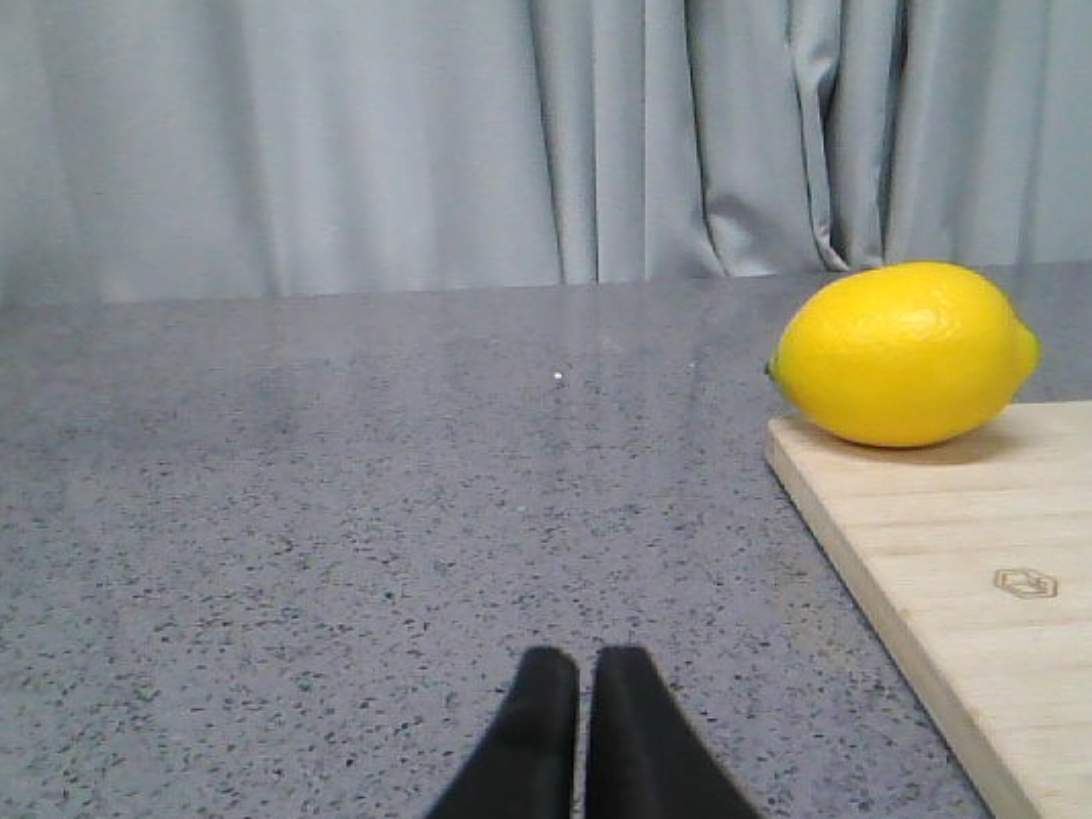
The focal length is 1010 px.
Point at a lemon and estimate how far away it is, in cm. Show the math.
Location: (910, 351)
Edges: (813, 420), (996, 288)
Apparent span = √((996 − 813)² + (420 − 288)²) = 226 px
Physical span ≈ 7.5 cm
Distance = focal length × physical span / apparent span = 1010 × 7.5 / 226 = 33.5 cm
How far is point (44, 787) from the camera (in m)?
0.244
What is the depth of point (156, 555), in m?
0.350
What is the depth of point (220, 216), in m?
0.670
